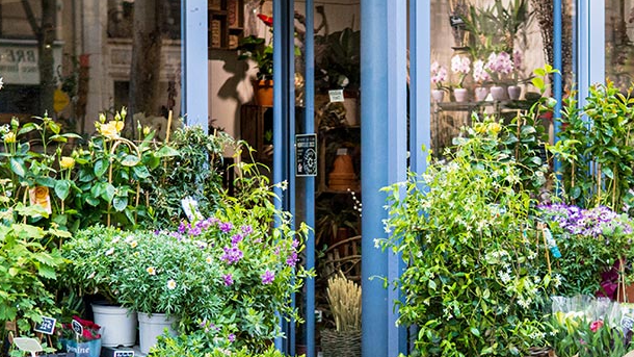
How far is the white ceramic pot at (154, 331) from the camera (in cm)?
597.7
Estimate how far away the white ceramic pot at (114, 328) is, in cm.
606.6
